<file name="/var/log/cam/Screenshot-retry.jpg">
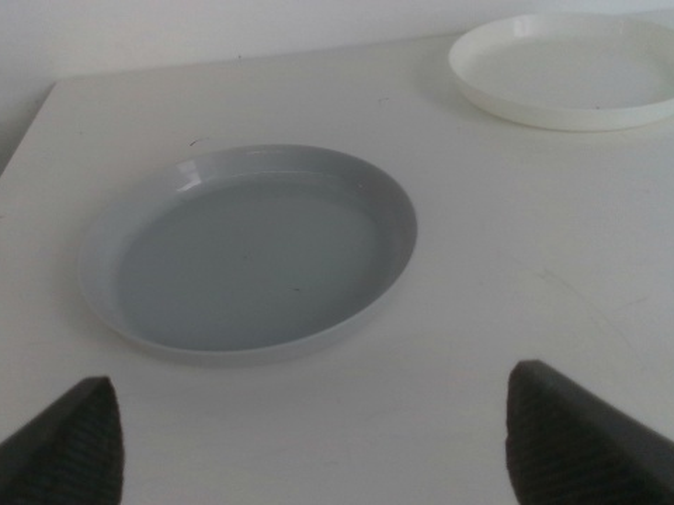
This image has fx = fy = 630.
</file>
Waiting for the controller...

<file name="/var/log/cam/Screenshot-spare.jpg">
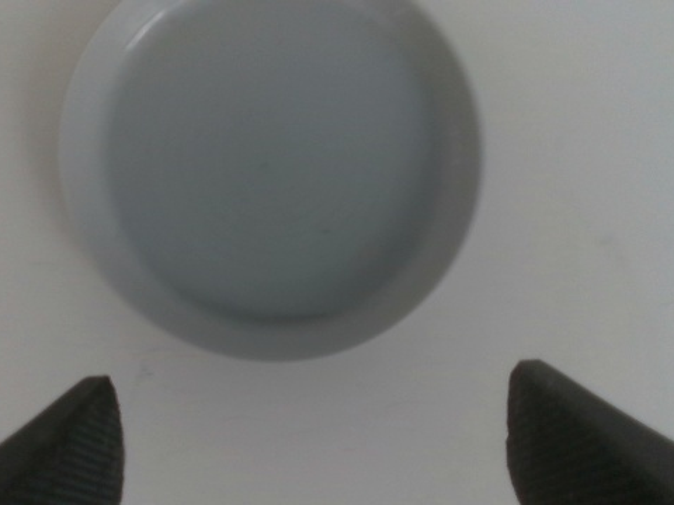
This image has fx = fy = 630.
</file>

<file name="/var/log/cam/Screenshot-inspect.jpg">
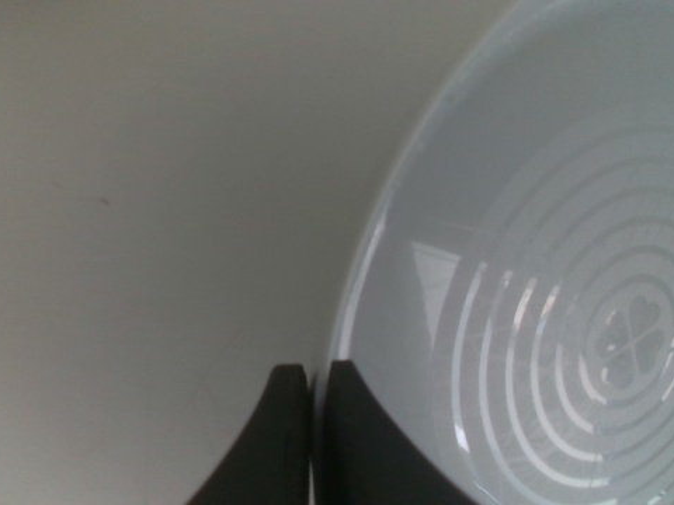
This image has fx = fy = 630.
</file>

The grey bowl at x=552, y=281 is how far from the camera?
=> approx. 14.1 cm
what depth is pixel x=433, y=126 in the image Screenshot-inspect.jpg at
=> approx. 17.8 cm
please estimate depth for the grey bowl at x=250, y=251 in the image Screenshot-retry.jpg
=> approx. 37.6 cm
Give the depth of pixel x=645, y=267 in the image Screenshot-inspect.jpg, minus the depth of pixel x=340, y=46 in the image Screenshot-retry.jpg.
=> -46.4 cm
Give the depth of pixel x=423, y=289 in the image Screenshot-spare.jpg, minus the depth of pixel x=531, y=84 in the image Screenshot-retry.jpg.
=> -22.6 cm
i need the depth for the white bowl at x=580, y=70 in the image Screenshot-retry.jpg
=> approx. 53.8 cm
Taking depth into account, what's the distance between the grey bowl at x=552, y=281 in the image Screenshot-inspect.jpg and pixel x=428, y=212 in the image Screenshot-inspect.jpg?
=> approx. 3.2 cm
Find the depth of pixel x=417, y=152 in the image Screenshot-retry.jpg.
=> approx. 45.4 cm
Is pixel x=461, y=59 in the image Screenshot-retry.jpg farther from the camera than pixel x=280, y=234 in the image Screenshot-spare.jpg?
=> yep
